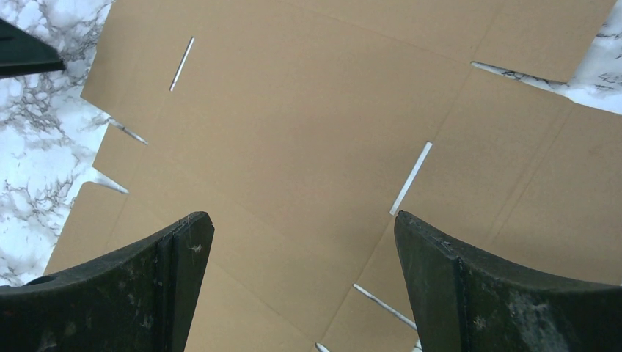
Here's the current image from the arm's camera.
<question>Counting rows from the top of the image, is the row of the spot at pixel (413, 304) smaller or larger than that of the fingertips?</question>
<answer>larger</answer>
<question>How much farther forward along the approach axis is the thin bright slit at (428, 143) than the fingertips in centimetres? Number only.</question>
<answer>8.5</answer>
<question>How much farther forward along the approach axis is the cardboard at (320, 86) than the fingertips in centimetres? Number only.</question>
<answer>14.8</answer>
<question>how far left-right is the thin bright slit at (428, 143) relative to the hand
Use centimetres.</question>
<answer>right 8.9</answer>
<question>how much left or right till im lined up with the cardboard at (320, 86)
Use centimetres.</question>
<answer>right 1.2</answer>
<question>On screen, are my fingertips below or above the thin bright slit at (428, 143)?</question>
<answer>below</answer>
